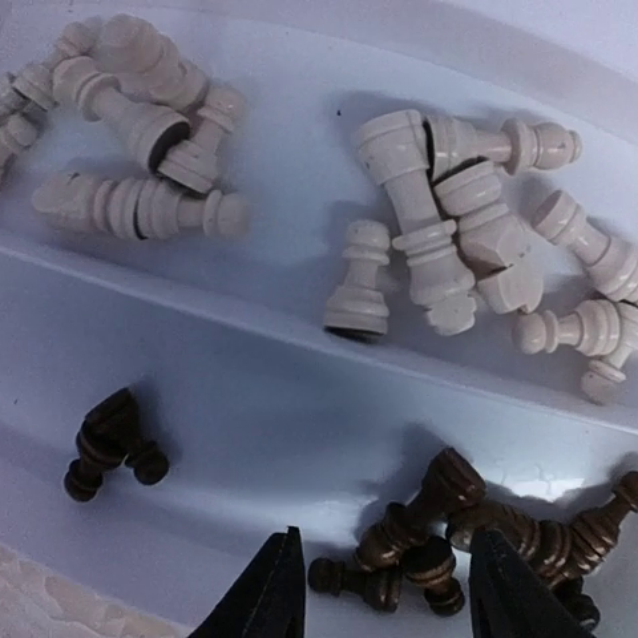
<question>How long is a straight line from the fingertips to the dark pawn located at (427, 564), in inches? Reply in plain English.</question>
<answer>Distance from the claw tips to the dark pawn located at (427, 564) is estimated at 1.1 inches.</answer>
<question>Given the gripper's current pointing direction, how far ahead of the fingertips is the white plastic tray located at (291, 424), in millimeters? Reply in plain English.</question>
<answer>Ignoring sideways offset, the white plastic tray located at (291, 424) is ahead of the fingertips along the gripper's axis by 38 millimeters.</answer>
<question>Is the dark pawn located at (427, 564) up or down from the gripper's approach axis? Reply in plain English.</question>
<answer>In gripper coordinates, pointing straight at the dark pawn located at (427, 564) requires the gripper to move down.</answer>
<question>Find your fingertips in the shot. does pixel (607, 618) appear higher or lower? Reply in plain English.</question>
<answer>In the shot, pixel (607, 618) appears lower than the fingertips.</answer>
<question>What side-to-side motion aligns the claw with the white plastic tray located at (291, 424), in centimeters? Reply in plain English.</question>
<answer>The off-center distance of the white plastic tray located at (291, 424) from the gripper centerline is 2.5 centimeters left.</answer>
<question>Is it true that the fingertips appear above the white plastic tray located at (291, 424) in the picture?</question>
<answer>No.</answer>
